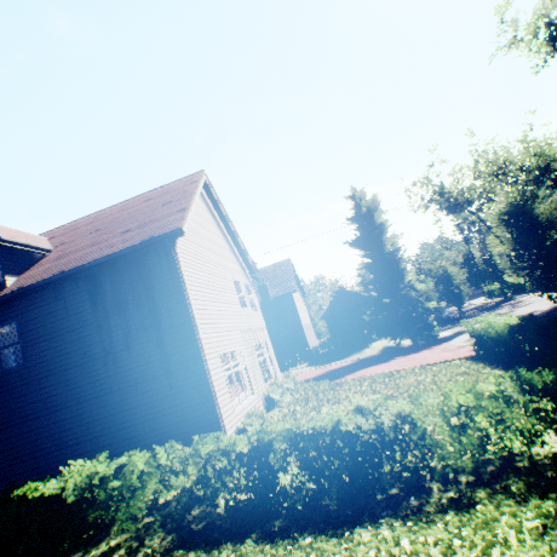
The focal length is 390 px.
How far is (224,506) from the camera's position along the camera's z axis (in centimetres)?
789

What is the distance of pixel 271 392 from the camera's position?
55.8 ft

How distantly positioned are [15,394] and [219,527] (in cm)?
966

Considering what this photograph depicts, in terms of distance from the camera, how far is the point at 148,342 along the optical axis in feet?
41.5

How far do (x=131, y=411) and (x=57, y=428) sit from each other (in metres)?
2.62

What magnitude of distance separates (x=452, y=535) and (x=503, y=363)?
12.9m

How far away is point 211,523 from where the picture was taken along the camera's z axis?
25.3ft

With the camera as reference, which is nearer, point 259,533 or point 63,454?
point 259,533

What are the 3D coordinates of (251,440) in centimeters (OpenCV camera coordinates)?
(-55, 322, 800)

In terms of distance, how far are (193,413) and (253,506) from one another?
493cm

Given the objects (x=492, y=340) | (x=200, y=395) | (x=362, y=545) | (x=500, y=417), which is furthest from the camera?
(x=492, y=340)

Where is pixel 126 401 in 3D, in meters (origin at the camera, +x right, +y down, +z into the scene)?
(-4.81, 3.86, 12.57)

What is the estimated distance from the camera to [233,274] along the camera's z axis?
1907 centimetres

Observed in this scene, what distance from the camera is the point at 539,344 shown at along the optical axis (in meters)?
13.5

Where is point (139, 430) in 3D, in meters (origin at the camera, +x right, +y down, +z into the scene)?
(-4.31, 4.69, 12.39)

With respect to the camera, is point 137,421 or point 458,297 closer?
point 137,421

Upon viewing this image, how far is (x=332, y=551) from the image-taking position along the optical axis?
5.83 meters

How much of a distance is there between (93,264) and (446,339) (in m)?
26.9

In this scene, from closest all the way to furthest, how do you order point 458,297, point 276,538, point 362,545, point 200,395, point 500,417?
point 362,545
point 276,538
point 500,417
point 200,395
point 458,297

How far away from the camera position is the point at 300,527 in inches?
270

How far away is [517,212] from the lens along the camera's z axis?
16.4 m

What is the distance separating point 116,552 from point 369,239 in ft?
97.5

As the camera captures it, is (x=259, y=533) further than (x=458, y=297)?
No
